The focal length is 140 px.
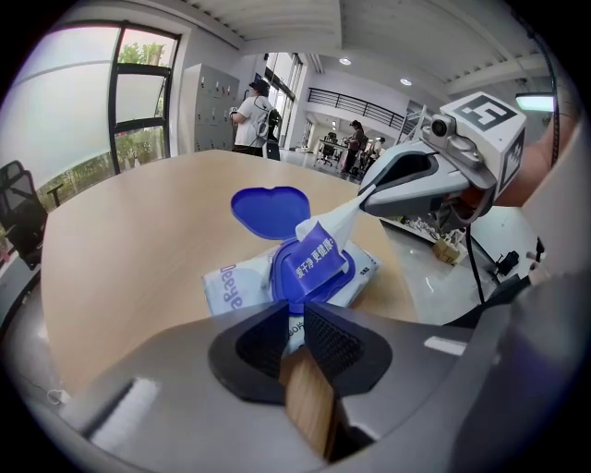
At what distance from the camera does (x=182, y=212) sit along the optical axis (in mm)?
228

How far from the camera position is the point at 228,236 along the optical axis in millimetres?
211

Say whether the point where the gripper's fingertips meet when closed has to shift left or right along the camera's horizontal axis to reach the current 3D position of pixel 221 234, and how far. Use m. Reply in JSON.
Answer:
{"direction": "left", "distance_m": 0.128}

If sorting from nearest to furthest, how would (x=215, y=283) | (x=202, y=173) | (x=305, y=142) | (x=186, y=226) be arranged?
(x=215, y=283) < (x=186, y=226) < (x=202, y=173) < (x=305, y=142)

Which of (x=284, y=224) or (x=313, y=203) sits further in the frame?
(x=313, y=203)

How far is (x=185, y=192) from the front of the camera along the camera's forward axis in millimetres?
290

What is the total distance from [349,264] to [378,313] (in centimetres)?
8.3

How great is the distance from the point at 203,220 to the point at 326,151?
5442mm

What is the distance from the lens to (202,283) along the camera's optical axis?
0.461 ft

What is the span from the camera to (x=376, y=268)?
0.186 meters

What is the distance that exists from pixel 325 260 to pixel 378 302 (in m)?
0.123

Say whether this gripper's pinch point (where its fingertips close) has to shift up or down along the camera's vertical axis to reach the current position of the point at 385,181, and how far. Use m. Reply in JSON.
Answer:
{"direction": "up", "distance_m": 0.110}

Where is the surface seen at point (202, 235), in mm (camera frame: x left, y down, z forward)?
(148, 1, 199)

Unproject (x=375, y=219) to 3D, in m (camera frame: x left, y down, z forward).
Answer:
(-0.254, -0.049, 0.406)

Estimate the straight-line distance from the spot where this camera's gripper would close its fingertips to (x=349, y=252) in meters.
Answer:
0.108

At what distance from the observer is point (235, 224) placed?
9.38 inches

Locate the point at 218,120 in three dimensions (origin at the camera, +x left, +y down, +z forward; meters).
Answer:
(1.265, -1.884, 1.738)

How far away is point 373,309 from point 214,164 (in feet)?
2.290

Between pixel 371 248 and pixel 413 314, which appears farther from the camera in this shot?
pixel 371 248

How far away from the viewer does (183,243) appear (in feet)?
0.578

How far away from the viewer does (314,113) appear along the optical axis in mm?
4874

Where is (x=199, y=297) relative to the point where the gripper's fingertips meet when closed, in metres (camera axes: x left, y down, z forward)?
(0.112, 0.015, 0.018)

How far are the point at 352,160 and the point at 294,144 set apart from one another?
119.91 inches

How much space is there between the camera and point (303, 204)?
0.206 metres

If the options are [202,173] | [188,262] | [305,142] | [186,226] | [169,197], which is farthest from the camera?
[305,142]

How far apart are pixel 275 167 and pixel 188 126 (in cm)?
207.7

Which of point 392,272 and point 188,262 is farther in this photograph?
point 392,272
